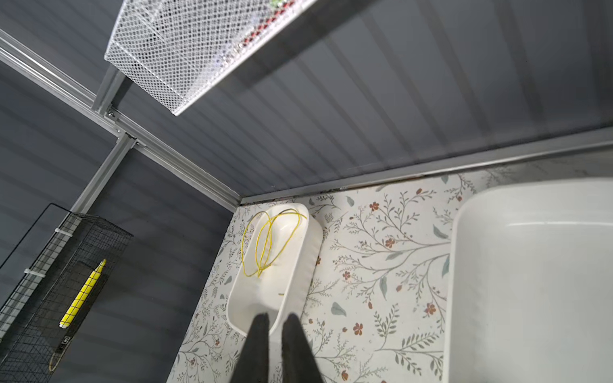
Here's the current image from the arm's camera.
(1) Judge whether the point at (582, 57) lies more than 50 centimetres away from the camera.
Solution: No.
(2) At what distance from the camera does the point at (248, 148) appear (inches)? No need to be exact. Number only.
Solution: 25
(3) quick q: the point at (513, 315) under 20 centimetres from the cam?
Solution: No.
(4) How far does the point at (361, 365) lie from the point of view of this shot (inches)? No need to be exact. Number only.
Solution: 16
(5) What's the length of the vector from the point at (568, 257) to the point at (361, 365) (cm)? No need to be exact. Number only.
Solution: 27
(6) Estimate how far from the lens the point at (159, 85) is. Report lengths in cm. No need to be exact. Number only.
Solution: 31
